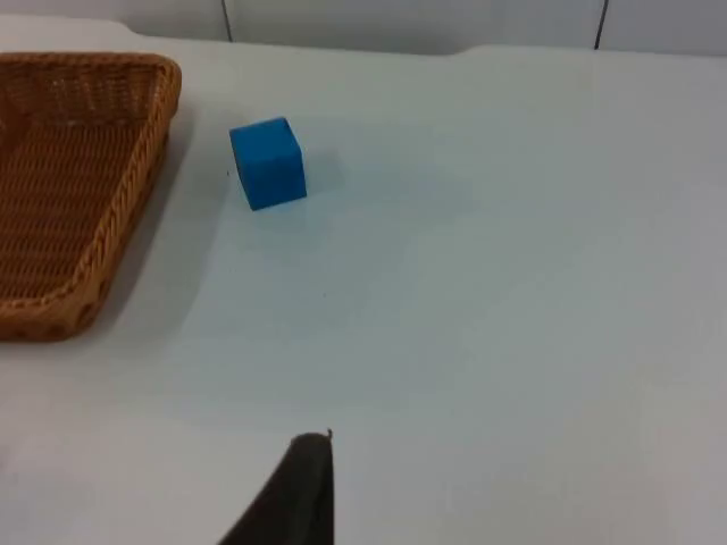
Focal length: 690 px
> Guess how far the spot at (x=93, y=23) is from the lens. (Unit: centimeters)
79 centimeters or so.
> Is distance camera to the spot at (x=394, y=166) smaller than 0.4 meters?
Nope
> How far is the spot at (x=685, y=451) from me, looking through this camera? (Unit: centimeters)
Estimated at 42 centimeters.
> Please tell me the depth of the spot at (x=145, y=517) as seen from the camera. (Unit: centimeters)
Somewhere near 41 centimeters.
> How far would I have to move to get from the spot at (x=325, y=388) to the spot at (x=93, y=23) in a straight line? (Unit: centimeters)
Roughly 57 centimeters in a straight line.
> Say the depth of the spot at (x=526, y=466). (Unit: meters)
About 0.42 meters.
